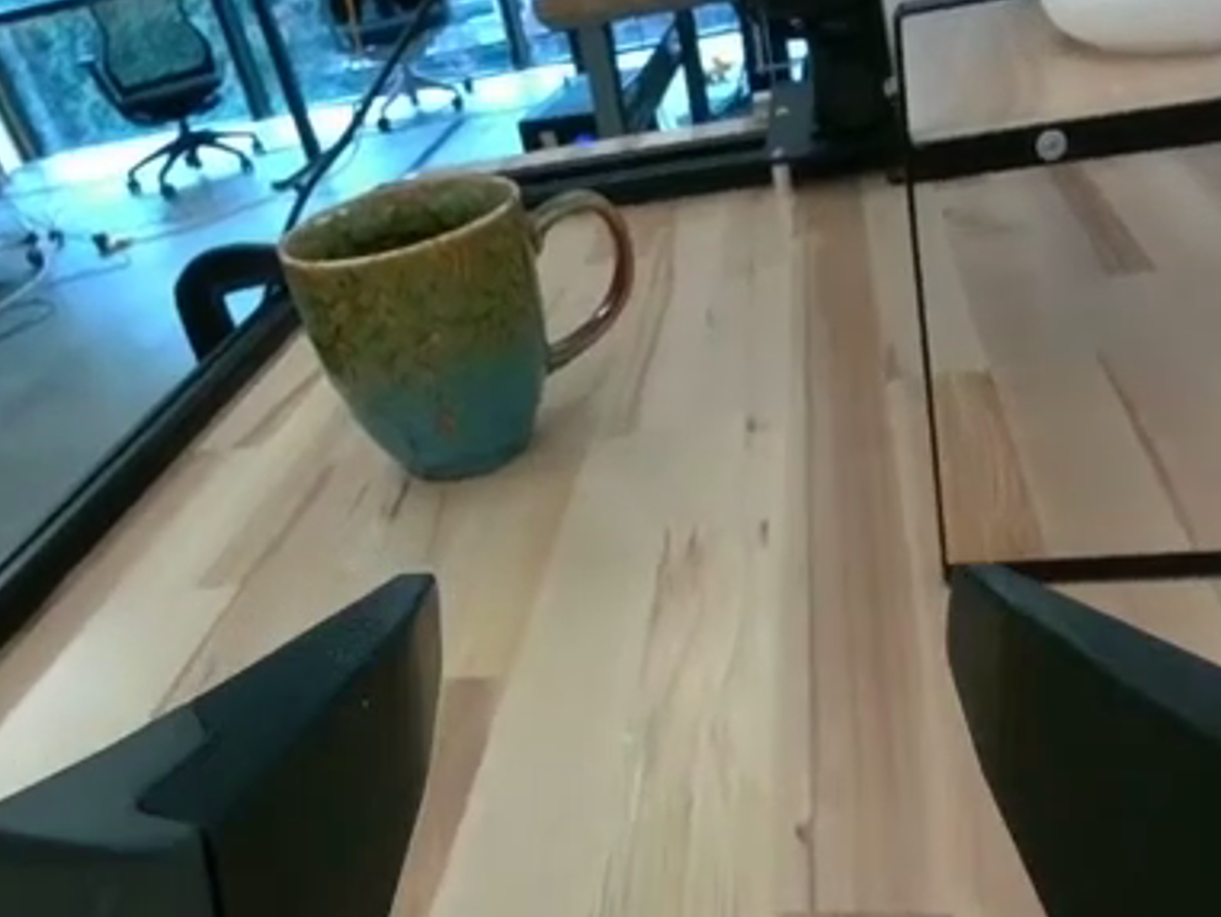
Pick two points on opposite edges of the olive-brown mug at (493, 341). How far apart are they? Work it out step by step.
Physical size: about 12.7 cm
Edges: (421, 178), (534, 433)
Size in the image = sqrt((534 - 421)^2 + (433 - 178)^2) = 279 px
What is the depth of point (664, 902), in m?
0.264
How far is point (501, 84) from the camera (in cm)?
462.7
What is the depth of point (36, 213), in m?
4.704
